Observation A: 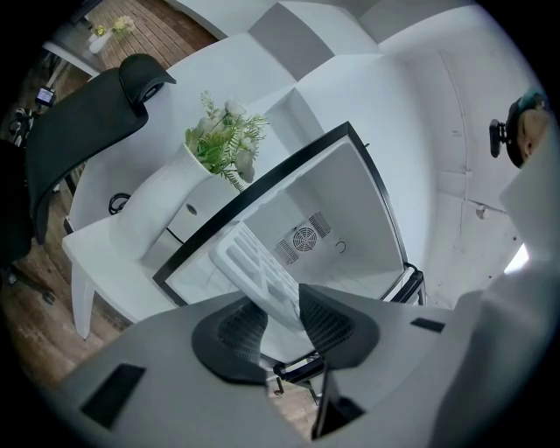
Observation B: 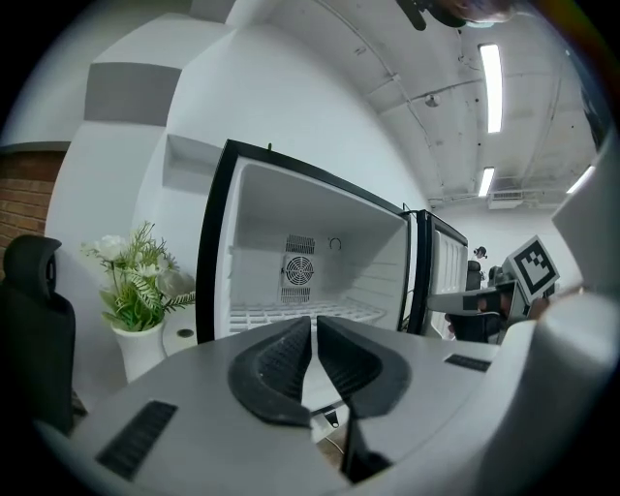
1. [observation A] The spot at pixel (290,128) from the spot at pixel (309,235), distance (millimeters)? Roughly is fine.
573 mm
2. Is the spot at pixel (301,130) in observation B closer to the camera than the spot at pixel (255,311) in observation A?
No
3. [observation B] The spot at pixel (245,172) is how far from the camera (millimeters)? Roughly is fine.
166 mm
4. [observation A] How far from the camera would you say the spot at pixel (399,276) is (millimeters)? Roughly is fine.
267 mm
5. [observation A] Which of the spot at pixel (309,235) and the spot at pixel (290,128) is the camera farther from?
The spot at pixel (290,128)
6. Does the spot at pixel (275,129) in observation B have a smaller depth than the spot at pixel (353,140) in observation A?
No
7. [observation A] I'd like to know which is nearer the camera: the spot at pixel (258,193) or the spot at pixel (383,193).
The spot at pixel (258,193)
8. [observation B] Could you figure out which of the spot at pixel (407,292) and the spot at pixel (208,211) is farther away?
The spot at pixel (407,292)
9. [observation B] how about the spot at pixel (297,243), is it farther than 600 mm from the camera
No
